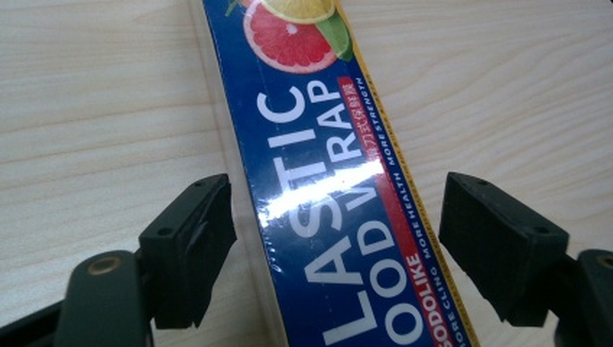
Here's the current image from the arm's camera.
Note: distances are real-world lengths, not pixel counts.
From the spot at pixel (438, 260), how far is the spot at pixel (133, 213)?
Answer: They're about 4.3 in apart.
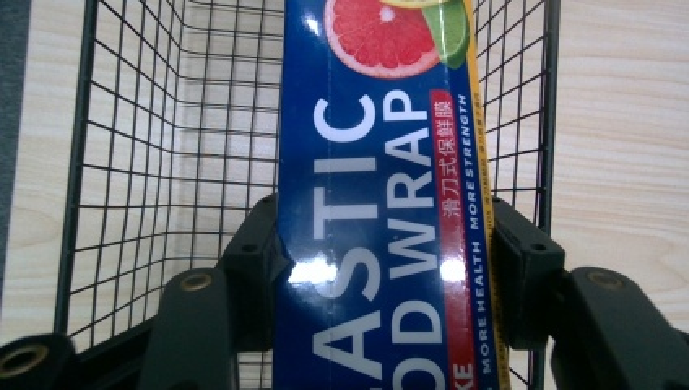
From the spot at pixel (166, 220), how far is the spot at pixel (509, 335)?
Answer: They're about 6.3 in apart.
